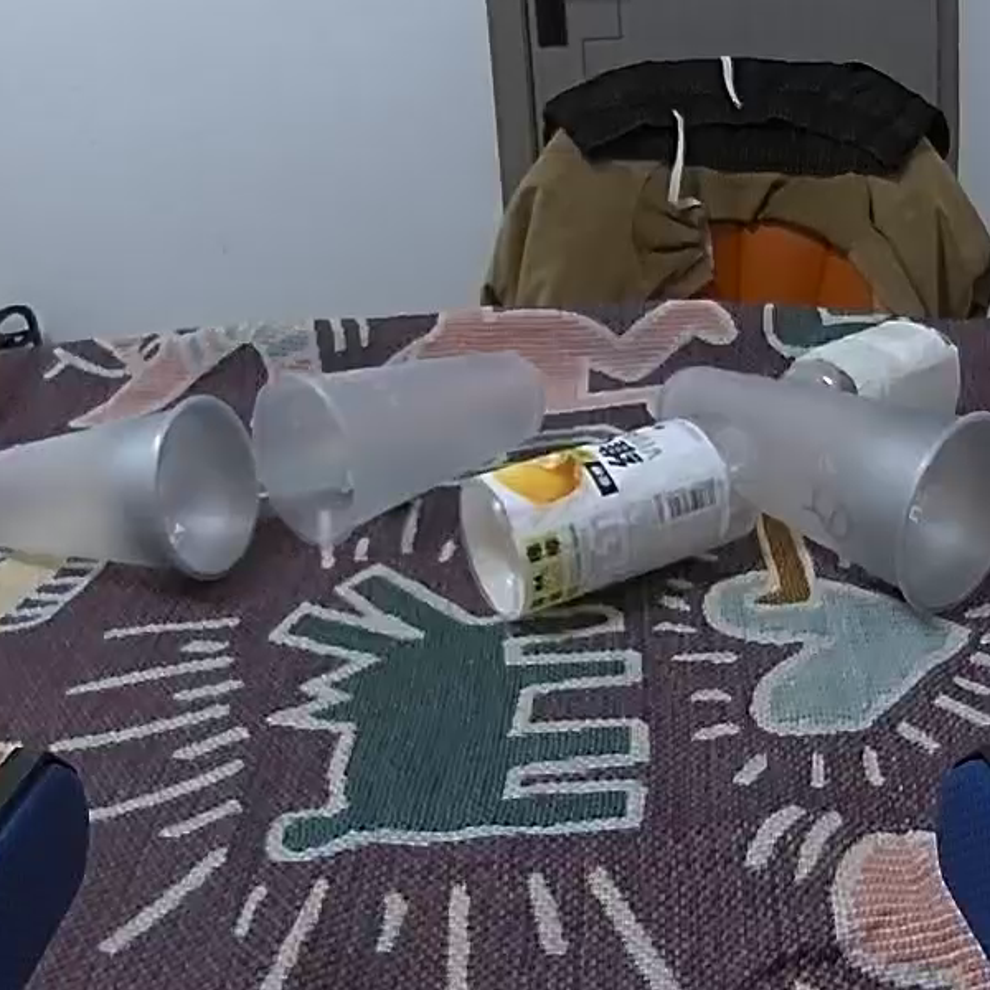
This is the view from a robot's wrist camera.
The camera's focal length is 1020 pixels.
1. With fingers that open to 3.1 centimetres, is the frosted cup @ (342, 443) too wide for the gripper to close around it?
yes
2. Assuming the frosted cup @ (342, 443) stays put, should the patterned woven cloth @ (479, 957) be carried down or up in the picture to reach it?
up
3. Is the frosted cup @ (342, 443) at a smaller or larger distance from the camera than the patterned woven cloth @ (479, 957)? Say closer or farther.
farther
